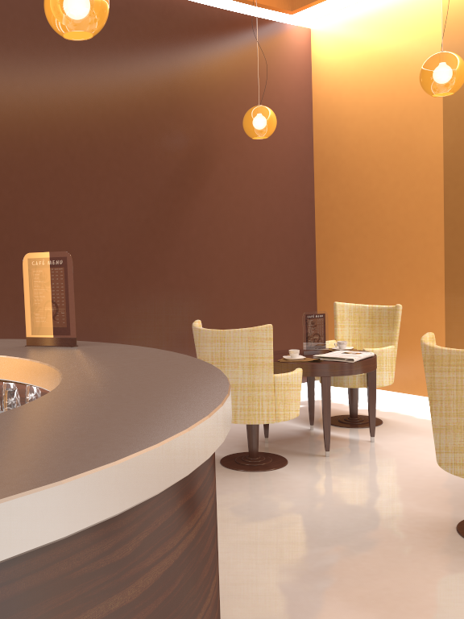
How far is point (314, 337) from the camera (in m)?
5.529
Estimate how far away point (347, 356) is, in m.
5.282
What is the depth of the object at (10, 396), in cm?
304.7
